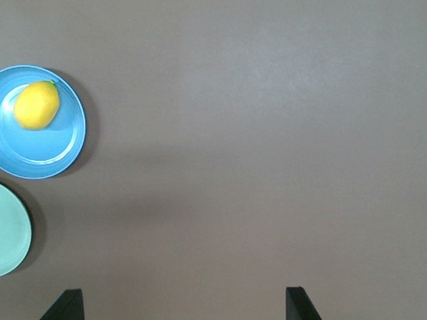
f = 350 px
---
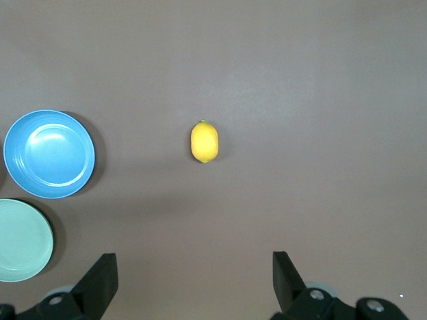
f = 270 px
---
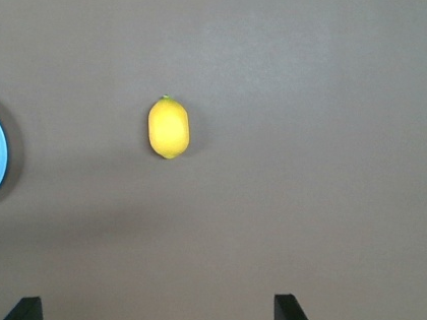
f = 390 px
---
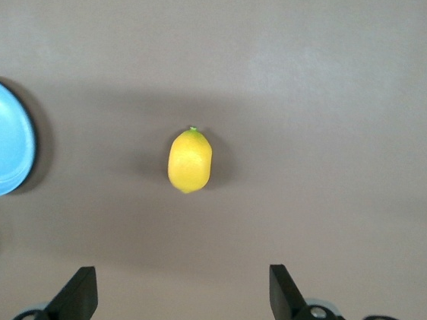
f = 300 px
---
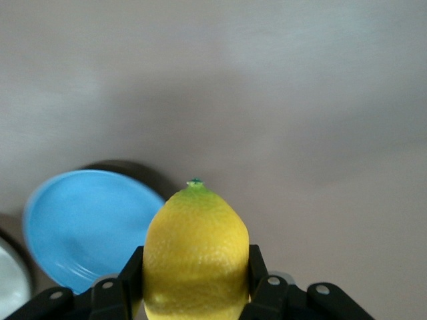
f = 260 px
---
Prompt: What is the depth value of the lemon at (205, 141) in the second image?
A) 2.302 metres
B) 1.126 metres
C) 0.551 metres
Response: C

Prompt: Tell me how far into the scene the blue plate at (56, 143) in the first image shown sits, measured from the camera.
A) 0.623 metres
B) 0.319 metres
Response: A

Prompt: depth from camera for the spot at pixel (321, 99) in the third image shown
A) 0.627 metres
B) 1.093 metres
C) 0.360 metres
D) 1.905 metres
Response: A

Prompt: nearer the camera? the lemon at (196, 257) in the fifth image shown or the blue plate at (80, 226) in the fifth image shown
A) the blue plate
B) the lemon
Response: B

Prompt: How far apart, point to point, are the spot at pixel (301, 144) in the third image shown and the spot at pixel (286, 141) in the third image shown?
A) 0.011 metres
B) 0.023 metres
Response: B

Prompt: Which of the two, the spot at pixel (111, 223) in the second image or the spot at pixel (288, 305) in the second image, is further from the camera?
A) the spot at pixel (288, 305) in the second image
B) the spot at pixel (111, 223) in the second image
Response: B

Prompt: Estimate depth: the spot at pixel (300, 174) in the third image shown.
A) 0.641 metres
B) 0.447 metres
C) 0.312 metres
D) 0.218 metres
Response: A

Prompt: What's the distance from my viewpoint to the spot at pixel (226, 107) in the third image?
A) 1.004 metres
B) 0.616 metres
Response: B

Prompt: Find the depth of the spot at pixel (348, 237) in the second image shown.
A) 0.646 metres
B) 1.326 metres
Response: A

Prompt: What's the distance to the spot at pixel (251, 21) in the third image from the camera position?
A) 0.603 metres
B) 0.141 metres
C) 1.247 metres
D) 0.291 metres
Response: A

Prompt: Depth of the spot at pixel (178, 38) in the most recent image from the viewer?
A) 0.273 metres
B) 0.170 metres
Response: A

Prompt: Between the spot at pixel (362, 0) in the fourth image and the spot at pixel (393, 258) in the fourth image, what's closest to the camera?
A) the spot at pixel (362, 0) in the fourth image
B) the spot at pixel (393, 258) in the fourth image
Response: A

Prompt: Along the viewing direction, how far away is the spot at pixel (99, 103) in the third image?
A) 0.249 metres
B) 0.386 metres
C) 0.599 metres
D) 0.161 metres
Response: C

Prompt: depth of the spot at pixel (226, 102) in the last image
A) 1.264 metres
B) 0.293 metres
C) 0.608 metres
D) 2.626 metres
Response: B

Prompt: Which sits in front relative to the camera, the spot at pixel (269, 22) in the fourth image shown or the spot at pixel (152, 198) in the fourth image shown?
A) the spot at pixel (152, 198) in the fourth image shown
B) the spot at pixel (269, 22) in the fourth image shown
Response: B

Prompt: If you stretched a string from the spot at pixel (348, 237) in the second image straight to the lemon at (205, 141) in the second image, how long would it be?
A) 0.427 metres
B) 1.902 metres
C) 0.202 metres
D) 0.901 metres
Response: A

